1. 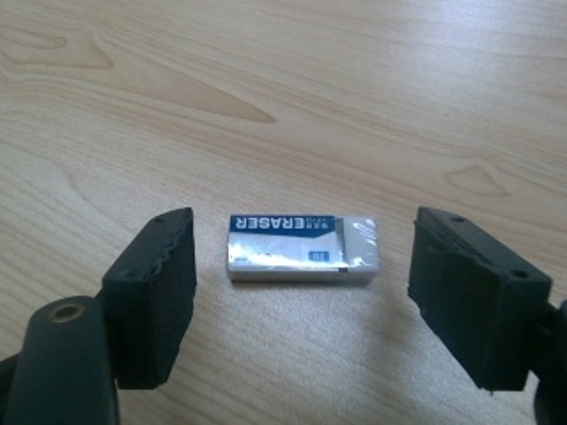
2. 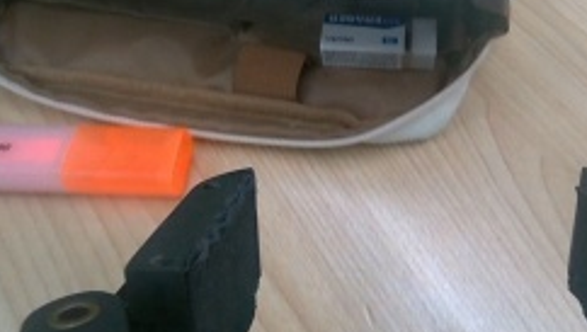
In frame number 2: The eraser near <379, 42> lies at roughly 19 cm from the camera.
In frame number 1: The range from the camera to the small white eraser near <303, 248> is 11 cm.
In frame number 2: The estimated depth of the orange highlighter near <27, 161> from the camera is 19 cm.
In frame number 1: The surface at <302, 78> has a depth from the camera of 15 cm.
